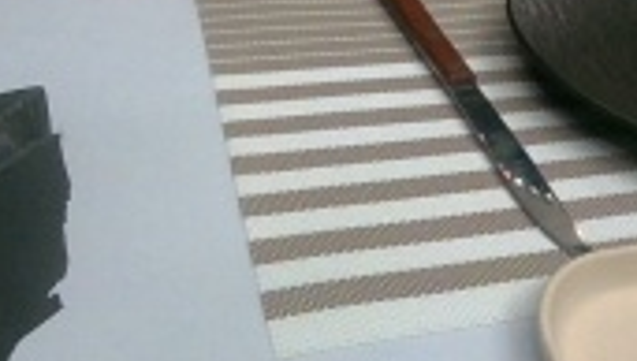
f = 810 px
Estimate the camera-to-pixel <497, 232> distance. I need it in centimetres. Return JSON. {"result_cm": 27.9}
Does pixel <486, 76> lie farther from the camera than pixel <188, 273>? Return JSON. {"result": true}
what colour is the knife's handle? it's reddish brown.
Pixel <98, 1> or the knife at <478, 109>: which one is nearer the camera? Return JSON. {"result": "knife at <478, 109>"}
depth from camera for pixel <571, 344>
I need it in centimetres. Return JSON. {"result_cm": 23.9}
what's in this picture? a knife lies on a striped placemat on a pale surface, with part of a dark round item, the edge of a cream dish and a dark object with a jagged edge around it.
